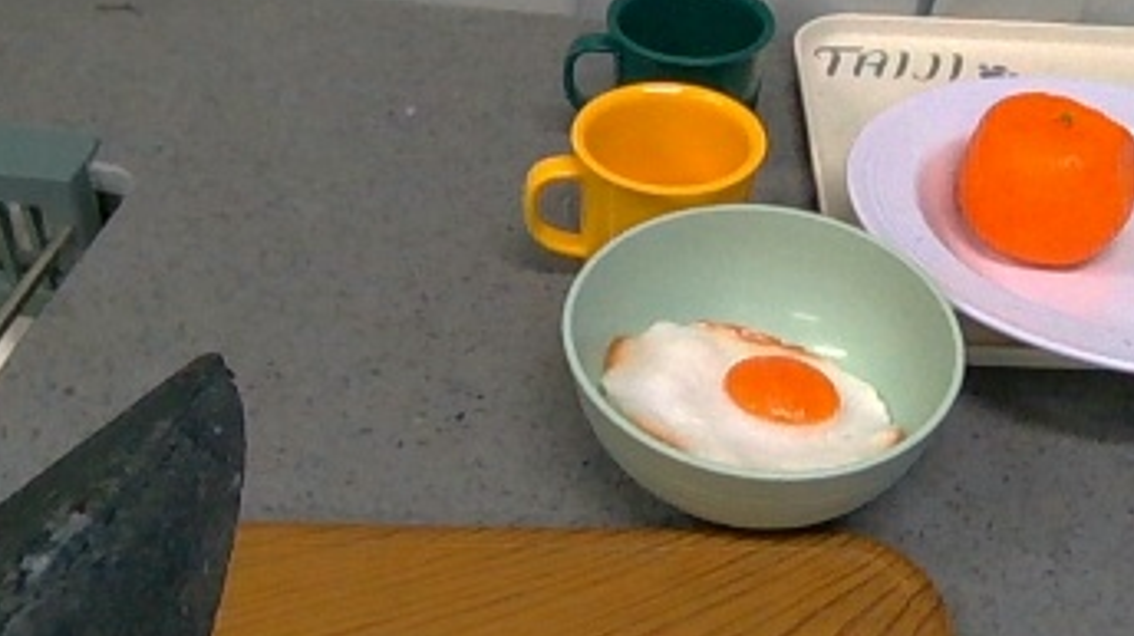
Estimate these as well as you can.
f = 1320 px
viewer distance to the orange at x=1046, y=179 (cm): 53.7
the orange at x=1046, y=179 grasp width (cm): 7.0
